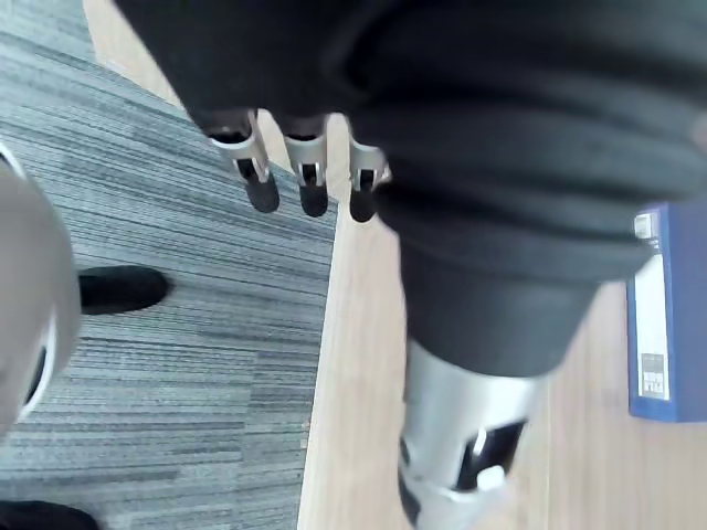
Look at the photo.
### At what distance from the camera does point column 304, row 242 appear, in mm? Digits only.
648

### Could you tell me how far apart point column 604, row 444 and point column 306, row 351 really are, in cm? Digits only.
46

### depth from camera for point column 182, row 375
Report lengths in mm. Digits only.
523

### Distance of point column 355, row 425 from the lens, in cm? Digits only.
58

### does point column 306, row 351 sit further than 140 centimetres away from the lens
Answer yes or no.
No

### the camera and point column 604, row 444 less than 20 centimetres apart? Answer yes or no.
No

